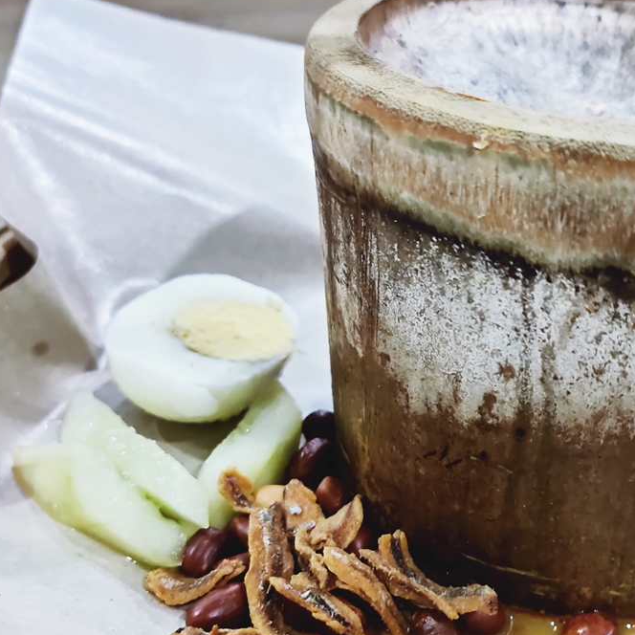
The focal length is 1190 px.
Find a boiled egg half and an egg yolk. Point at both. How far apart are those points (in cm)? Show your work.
Boiled egg half: pixel (200, 345), depth ≈ 27.6 cm
Egg yolk: pixel (233, 330), depth ≈ 28.0 cm
Difference in the image plane ≈ 0.8 cm
Depth difference = 28.0 - 27.6 = 0.4 cm
Straight-line distance = √(difference in the image plane² + depth difference²) = √(0.8² + 0.4²) = 0.9 cm
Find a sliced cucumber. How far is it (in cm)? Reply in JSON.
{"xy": [98, 501], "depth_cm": 25.2}
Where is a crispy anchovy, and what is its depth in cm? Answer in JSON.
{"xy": [268, 567], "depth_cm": 23.6}
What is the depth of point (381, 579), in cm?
23.7
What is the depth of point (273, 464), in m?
0.27
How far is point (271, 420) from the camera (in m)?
0.28
